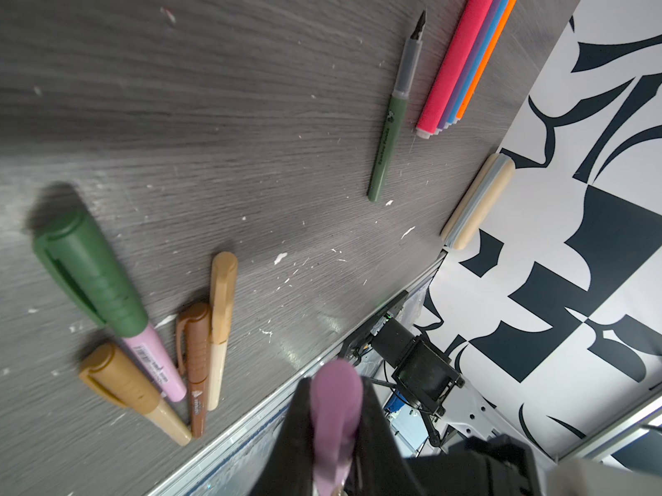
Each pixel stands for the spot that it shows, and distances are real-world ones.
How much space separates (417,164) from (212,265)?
0.717 ft

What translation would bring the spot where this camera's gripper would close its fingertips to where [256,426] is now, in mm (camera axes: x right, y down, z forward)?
(-88, 151, 243)

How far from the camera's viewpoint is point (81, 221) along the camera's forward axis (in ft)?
0.281

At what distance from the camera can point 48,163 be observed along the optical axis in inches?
3.19

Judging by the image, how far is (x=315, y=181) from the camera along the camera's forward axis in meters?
0.175

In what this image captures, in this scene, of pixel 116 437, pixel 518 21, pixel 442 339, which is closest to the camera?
pixel 116 437

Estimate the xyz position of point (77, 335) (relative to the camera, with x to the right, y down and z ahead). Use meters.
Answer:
(-0.105, 0.034, 0.117)

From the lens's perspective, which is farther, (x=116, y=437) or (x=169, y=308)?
(x=116, y=437)

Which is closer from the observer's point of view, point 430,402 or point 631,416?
point 430,402

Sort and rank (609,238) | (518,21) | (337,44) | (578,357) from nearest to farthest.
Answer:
(337,44), (518,21), (609,238), (578,357)

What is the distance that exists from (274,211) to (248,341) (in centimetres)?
11.0

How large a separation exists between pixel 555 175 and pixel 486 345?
0.404 meters

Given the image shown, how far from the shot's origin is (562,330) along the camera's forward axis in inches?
23.25

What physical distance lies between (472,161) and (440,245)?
0.677 ft

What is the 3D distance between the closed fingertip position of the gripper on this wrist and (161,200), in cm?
9.6

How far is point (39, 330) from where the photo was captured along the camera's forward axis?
0.105 metres

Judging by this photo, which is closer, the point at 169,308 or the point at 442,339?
the point at 169,308

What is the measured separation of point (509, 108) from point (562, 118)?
163 millimetres

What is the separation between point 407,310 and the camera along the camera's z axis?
0.661 m

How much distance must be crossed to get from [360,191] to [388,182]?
41mm

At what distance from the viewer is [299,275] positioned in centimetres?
22.5

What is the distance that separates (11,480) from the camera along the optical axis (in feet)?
0.435

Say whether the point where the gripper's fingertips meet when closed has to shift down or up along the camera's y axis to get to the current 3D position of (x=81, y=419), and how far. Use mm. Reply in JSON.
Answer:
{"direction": "down", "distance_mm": 33}

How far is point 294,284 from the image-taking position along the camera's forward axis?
227 mm

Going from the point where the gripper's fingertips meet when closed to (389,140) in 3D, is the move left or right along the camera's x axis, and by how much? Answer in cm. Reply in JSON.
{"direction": "right", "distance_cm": 4.3}

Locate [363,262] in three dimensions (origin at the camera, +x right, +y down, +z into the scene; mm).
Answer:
(37, 15, 316)

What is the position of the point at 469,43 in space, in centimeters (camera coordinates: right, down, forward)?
(10.2, -14.1, 19.8)
